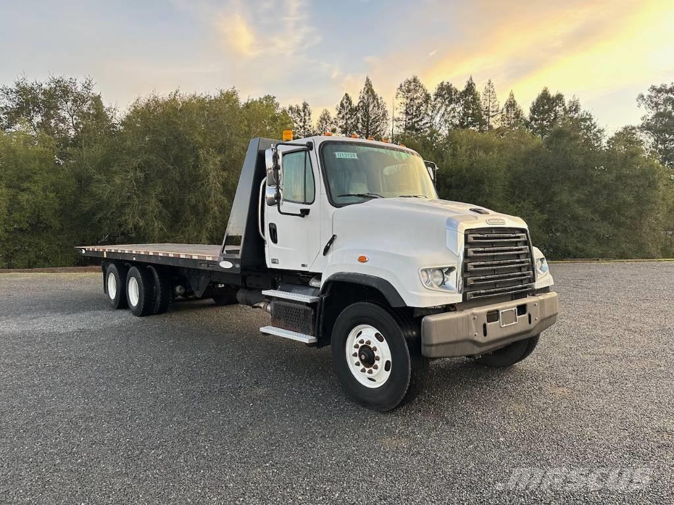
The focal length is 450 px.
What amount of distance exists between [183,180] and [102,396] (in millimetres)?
14924

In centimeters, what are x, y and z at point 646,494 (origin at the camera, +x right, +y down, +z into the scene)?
(179, 140, 260)

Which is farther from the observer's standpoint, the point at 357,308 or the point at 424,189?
the point at 424,189

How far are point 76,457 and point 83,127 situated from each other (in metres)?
25.8

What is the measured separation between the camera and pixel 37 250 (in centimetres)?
1867

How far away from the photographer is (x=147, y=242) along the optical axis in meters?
18.1

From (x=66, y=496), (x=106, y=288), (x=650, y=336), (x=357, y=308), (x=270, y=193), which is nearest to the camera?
(x=66, y=496)

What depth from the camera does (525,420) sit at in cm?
361

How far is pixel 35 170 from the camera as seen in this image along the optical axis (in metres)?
18.5

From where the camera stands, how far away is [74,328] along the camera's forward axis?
6980mm

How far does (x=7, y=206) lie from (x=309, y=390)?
60.7ft

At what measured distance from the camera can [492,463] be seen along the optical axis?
297 centimetres

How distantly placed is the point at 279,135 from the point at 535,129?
116ft

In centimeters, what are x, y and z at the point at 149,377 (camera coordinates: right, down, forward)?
(-197, 132, 472)

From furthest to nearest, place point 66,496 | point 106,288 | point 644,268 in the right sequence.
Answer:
point 644,268, point 106,288, point 66,496

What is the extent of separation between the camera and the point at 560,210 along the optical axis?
24688 millimetres

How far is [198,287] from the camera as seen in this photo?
7.27 metres

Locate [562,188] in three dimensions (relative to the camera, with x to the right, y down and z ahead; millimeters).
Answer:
(12278, -3495, 24516)

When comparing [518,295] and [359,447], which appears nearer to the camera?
[359,447]

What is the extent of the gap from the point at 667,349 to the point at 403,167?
13.3ft

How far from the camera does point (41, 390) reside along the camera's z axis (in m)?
4.32

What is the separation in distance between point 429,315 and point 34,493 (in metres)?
2.84

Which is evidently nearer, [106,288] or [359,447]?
[359,447]
